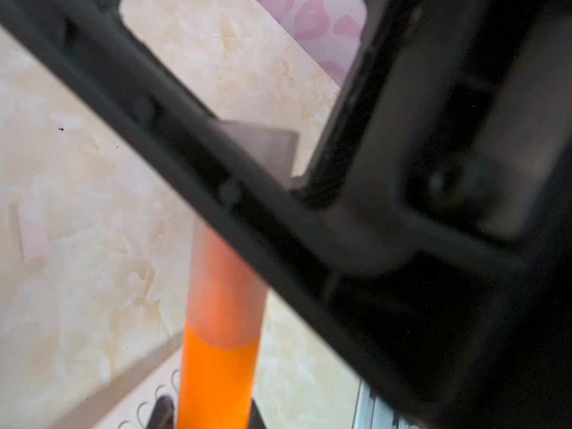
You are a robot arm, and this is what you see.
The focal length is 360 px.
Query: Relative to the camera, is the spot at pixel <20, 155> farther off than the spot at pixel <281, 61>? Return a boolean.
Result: False
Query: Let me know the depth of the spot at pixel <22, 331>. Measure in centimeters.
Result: About 17.6 centimeters
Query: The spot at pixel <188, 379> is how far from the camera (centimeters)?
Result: About 6.7 centimeters
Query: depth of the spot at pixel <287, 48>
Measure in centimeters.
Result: About 51.7 centimeters
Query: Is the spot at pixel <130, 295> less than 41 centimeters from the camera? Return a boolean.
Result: True
